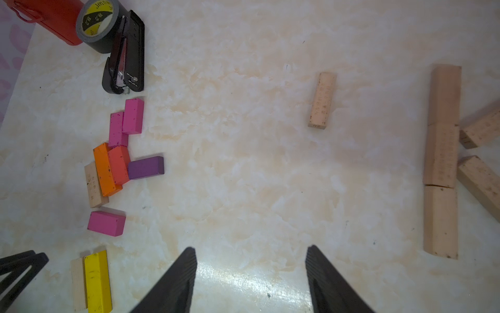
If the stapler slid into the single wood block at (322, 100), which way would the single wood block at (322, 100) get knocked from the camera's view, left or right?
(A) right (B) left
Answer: A
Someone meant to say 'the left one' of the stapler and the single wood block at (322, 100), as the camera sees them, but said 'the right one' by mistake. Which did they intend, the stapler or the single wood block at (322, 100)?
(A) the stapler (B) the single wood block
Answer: A
